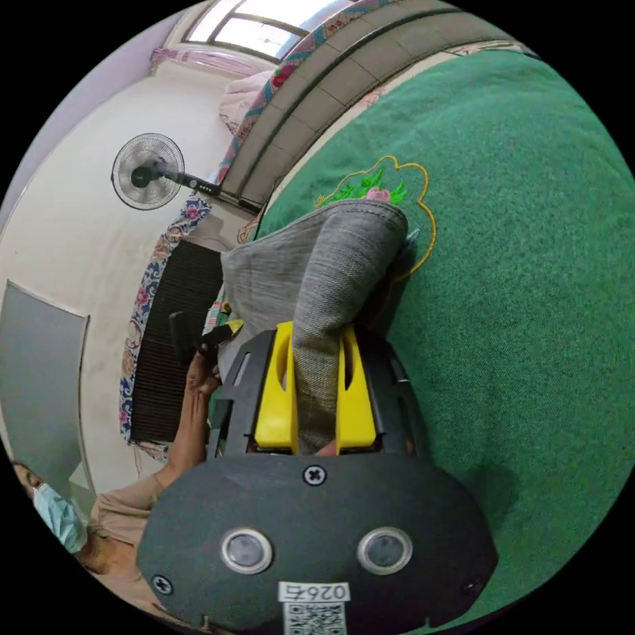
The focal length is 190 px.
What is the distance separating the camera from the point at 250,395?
0.238ft

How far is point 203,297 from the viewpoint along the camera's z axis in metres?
1.12

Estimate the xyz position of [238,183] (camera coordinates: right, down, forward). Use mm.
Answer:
(-540, -922, 1102)

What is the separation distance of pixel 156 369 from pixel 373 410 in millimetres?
1357

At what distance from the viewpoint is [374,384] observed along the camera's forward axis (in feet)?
0.25

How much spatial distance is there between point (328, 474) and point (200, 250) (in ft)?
4.61

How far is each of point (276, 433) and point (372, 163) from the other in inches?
9.90

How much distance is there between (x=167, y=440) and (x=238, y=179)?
177.3 cm

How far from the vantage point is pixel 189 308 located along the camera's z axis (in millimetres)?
1070

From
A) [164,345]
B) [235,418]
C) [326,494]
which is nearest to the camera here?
[326,494]

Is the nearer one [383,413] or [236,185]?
[383,413]

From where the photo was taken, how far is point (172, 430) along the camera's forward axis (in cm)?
91.0

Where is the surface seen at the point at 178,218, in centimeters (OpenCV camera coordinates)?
(-93.4, -67.6, 102.0)

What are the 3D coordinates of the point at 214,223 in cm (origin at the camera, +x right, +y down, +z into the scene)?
(-75.2, -69.2, 121.7)

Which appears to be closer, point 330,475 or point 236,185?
point 330,475

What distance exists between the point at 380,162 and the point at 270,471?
0.832 ft

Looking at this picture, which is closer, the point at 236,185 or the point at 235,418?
the point at 235,418

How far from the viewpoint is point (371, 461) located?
45 mm

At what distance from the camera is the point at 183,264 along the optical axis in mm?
1047

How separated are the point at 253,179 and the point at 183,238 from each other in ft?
1.95

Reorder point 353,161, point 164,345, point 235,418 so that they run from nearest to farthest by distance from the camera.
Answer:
point 235,418, point 353,161, point 164,345

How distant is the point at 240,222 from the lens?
1353 millimetres

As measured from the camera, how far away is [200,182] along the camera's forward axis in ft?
2.80
